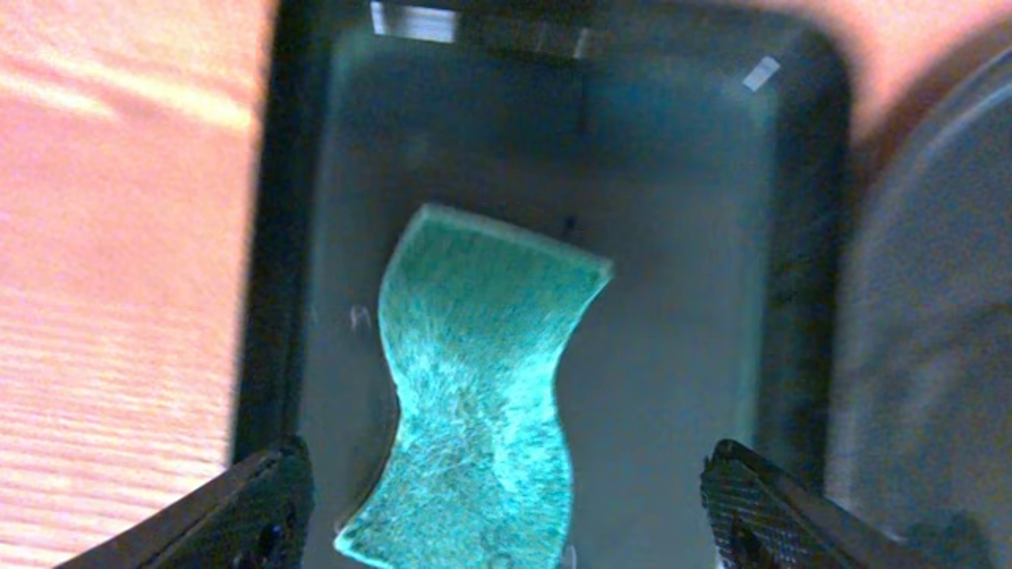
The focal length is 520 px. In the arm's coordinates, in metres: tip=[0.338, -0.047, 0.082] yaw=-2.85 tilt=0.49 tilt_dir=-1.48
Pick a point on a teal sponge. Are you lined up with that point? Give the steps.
Teal sponge: pixel (473, 388)
Spot straight below the gripper: (483, 396)
Gap right in the image ≈ -0.003 m
Gap up in the image ≈ 0.003 m
Image right, in the arm's axes = (cos(yaw), sin(yaw)) = (cos(-2.85), sin(-2.85)) = (-0.958, -0.287)
Image up, in the arm's axes = (-sin(yaw), cos(yaw)) = (0.287, -0.958)
Move = gap right · image right + gap up · image up = -0.003 · (-0.958, -0.287) + 0.003 · (0.287, -0.958) = (0.004, -0.002) m
New position = tip + move = (0.338, -0.047) + (0.004, -0.002) = (0.342, -0.049) m
Distance to move = √(0.004² + (-0.002)²) = 0.004 m
Lined up (within 0.02 m)? 0.004 < 0.02, so yes
